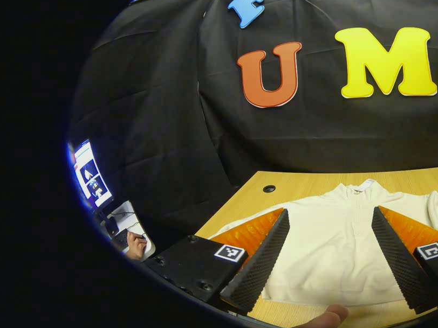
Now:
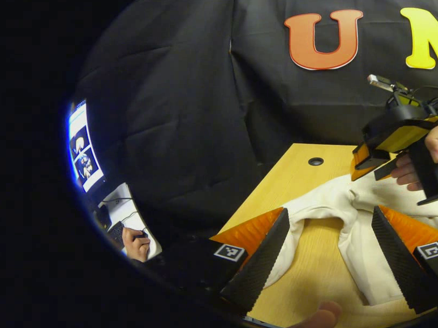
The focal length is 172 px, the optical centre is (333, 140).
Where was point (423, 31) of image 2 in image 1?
[359, 55]
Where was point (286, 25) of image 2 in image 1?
[238, 64]
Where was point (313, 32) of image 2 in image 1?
[260, 70]
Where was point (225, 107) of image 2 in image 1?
[200, 141]
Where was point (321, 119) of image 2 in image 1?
[275, 150]
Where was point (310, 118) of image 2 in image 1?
[267, 149]
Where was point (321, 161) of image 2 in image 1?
[274, 188]
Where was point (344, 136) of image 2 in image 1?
[299, 165]
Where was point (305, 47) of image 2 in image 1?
[254, 86]
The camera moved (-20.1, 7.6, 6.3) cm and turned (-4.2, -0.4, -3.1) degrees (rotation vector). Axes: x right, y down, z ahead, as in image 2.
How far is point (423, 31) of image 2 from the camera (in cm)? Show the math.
Match in image 1: (359, 55)
Lens distortion: too large to triangulate
Estimated depth ≈ 42.3 cm
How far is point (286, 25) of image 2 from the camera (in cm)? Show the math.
Match in image 1: (238, 64)
Lens distortion: too large to triangulate
Estimated depth ≈ 52.3 cm
